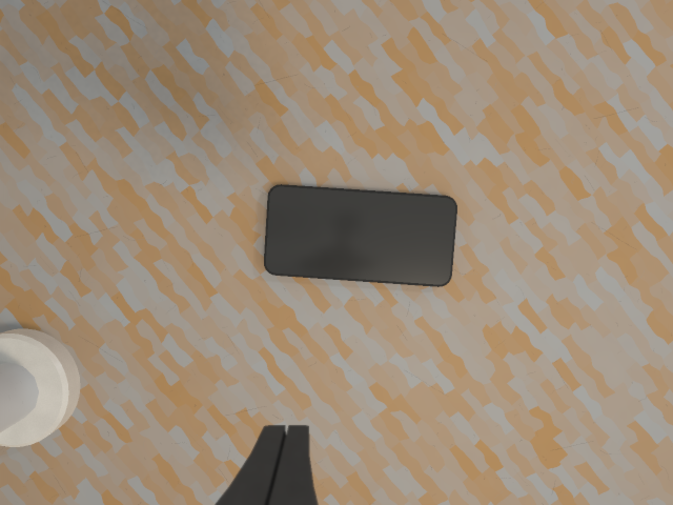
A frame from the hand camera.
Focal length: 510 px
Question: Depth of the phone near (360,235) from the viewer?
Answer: 38.8 centimeters.

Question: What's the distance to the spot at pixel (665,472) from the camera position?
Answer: 40.3 centimeters.

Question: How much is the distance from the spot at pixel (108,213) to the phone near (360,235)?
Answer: 19.9 centimeters.

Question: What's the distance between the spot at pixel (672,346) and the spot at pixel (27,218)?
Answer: 51.8 centimeters.

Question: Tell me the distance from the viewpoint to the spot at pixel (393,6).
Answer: 38.6 centimeters.

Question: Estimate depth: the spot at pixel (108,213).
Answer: 40.0 centimeters.

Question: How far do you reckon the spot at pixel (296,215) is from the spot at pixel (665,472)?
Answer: 35.7 centimeters.

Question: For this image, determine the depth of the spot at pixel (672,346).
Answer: 39.7 centimeters.

